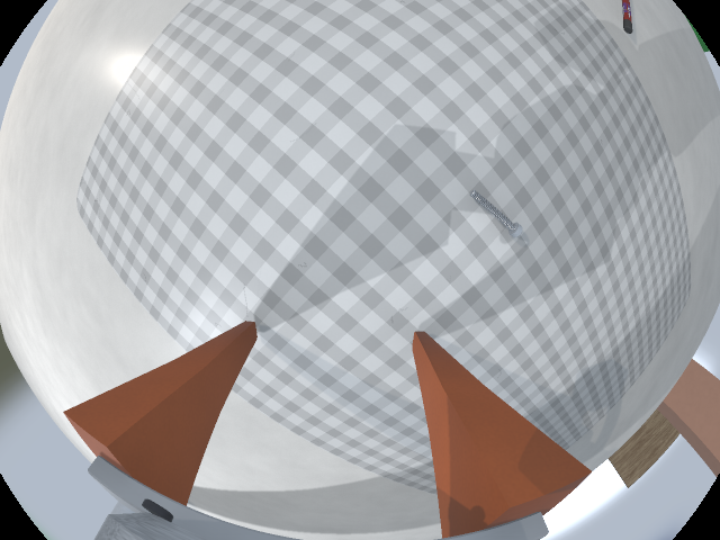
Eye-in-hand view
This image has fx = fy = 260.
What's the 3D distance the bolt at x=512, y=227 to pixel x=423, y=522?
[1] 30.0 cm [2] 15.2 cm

1

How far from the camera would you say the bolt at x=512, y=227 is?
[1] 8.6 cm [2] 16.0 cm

1

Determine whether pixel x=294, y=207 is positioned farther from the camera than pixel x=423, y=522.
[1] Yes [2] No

2

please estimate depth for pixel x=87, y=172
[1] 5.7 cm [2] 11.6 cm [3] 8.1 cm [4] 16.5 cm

3

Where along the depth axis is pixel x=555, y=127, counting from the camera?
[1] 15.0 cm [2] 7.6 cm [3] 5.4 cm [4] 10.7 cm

2

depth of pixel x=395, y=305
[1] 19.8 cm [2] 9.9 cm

2

